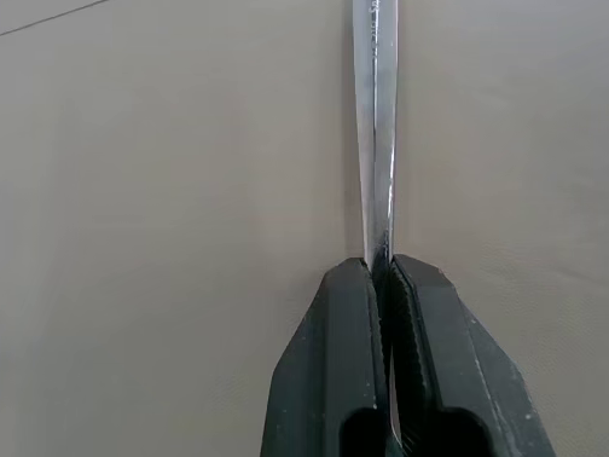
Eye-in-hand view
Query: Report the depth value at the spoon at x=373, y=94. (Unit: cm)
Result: 11.3cm.
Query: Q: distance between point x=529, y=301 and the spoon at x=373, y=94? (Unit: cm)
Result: 5.7cm.
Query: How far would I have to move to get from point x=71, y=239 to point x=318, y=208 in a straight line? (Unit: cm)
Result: 6.6cm.
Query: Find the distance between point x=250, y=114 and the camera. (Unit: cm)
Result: 12.5cm.
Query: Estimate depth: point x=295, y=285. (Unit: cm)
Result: 10.7cm.
